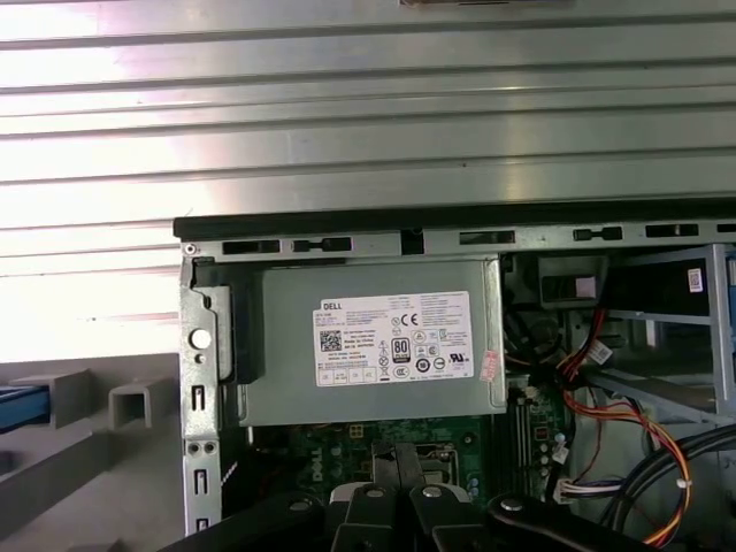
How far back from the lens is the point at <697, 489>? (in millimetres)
Maybe 375 mm.

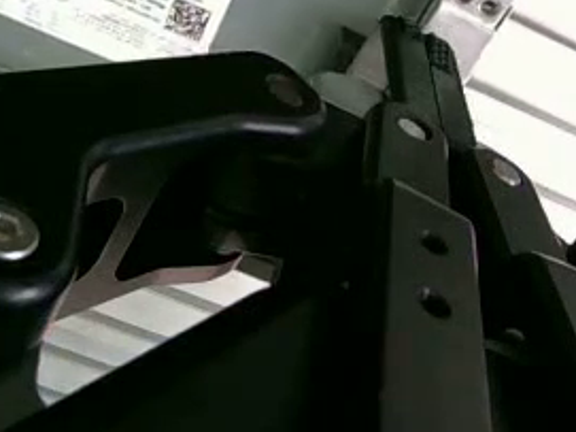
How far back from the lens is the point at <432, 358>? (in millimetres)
Maybe 77 mm.

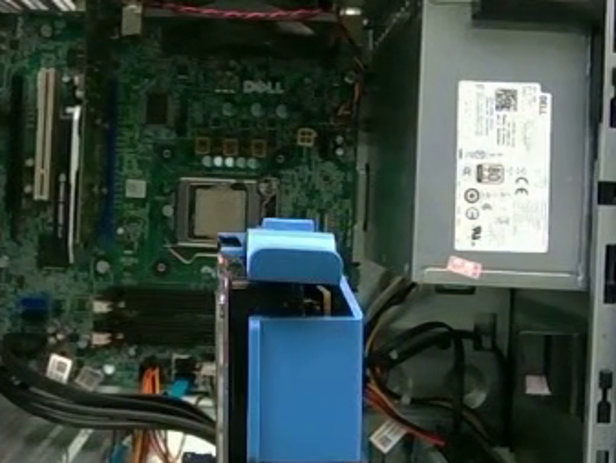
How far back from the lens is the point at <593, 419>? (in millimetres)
Maybe 338 mm.

